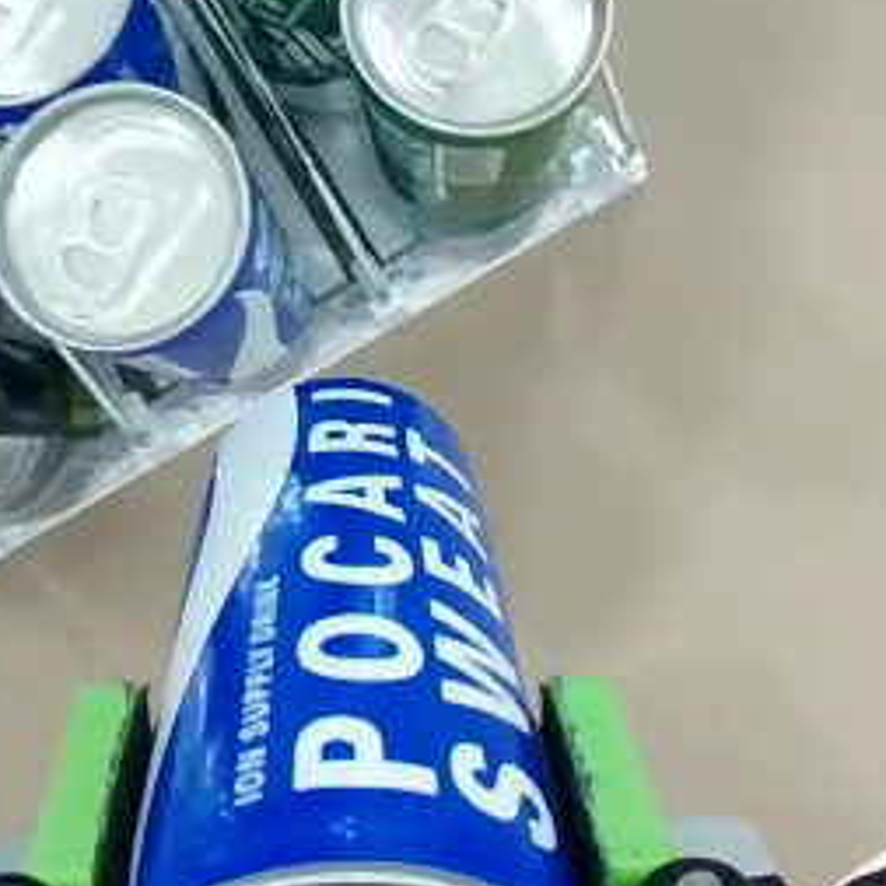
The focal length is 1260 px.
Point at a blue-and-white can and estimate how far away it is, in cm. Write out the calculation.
Pixel: (131, 243)
Edge pixels: (24, 317), (252, 185)
Size in the image = √((252 - 24)² + (317 - 185)²) = 263 px
True size ≈ 5.0 cm
Distance from the camera = focal length · true size / size in the image = 1260 · 5.0 / 263 = 24.0 cm
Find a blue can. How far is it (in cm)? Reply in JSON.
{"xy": [22, 5], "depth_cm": 24.2}
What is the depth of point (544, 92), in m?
0.234
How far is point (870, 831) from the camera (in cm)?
34.7
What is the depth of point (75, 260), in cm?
23.6
